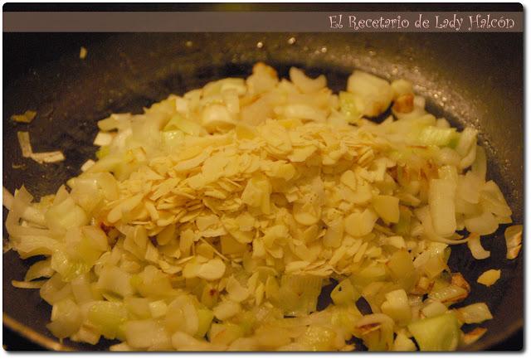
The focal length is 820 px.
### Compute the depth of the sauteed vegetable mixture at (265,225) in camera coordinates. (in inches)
14.1 in.

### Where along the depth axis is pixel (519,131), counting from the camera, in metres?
0.418 m.

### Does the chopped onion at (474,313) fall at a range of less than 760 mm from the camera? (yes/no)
Yes.

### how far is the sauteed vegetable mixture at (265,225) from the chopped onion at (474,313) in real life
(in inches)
3.9 in.

